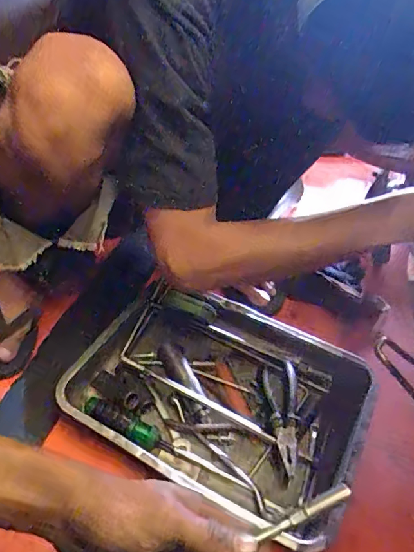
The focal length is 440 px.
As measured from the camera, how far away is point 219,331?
699 millimetres

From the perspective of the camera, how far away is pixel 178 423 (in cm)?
60.0

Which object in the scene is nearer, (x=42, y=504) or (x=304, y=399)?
(x=42, y=504)

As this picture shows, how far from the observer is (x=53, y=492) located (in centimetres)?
28.0

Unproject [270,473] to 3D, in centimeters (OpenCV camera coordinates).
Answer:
(8.5, 26.3, 57.6)

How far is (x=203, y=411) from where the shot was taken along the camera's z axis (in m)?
0.606

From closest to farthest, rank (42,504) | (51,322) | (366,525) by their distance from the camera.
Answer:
(42,504) < (366,525) < (51,322)

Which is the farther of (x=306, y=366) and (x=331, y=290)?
(x=331, y=290)

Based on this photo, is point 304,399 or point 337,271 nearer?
point 304,399

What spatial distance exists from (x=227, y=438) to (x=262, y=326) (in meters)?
0.194

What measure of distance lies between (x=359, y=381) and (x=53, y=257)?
21.17 inches

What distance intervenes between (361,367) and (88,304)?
0.455m

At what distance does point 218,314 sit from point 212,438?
0.663ft

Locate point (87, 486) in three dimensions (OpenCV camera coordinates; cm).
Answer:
(-7.7, 13.6, 27.8)

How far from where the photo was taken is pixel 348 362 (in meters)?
0.661

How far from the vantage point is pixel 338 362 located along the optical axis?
2.186 ft

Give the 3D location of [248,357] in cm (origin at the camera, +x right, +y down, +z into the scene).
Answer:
(6.6, 12.9, 69.0)

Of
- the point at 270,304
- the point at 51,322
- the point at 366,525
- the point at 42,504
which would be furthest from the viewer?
the point at 270,304

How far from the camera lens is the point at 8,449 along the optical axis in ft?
0.981

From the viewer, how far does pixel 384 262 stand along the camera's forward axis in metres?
0.815

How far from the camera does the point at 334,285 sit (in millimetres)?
827

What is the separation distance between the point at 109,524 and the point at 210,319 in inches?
17.98

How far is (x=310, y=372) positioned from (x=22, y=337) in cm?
44.7
